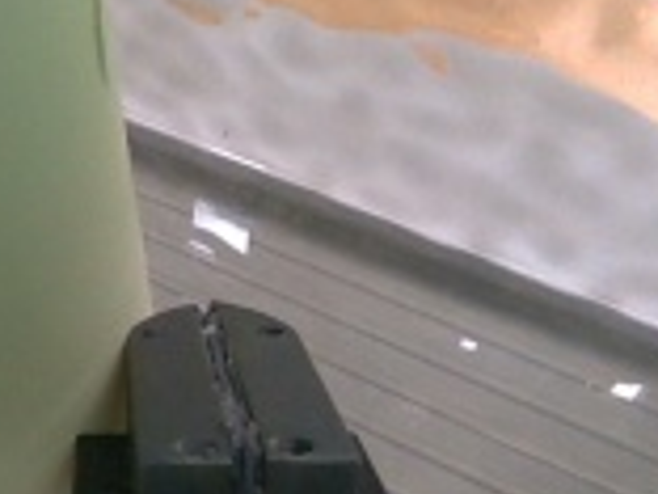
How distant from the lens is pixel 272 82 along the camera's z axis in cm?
20.1

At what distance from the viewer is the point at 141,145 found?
0.23 metres

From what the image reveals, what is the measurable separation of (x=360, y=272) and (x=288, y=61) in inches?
1.89

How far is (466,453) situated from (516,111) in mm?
65

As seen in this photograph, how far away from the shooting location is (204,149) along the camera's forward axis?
8.82 inches

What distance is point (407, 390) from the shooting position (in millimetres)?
191

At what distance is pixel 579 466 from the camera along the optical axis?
0.606 feet

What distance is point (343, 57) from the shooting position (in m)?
0.19

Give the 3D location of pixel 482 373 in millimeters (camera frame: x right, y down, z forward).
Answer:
(30, 26, 195)

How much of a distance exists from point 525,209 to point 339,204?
0.137ft

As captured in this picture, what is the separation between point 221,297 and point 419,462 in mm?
54

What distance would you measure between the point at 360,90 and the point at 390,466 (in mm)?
75

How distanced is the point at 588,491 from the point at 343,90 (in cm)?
9.1

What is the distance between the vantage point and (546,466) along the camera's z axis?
0.604 ft

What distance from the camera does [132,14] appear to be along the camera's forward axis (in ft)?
0.67

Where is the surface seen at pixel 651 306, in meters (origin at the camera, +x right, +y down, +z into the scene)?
(0.063, 0.012, 0.201)

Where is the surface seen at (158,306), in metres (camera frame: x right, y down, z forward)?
(-0.037, 0.013, 0.197)

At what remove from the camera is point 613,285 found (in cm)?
20.1
